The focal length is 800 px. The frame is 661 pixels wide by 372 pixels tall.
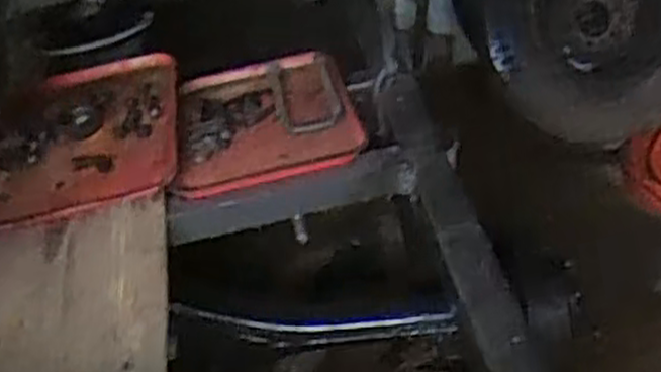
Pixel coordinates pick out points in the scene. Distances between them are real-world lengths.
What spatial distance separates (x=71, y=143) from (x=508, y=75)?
43.34 inches

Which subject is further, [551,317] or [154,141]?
[551,317]

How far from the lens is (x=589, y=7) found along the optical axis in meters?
2.02

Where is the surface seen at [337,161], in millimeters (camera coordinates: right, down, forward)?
(10, -36, 1137)

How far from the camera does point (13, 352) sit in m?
0.98

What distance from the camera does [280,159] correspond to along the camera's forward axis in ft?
3.83

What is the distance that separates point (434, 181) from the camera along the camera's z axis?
1.14m

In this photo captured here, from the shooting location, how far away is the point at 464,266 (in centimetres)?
104.6

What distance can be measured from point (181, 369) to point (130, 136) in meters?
0.43

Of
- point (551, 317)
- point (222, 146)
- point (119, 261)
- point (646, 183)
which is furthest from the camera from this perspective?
point (646, 183)

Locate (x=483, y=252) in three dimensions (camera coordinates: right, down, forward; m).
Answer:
(0.199, 0.086, 1.036)

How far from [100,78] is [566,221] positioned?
98.0cm

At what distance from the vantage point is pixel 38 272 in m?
1.06

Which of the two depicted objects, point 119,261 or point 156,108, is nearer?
point 119,261

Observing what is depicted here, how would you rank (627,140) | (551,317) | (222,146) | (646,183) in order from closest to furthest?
(222,146), (551,317), (646,183), (627,140)

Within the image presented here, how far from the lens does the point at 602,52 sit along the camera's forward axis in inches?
79.83

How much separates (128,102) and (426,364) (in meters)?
0.71

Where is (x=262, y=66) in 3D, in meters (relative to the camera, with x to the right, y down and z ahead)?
(-0.120, -0.212, 1.406)

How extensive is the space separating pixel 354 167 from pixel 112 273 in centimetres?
35.5

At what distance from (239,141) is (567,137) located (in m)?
1.08

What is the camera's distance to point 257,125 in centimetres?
125.8

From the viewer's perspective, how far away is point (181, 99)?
1.36m
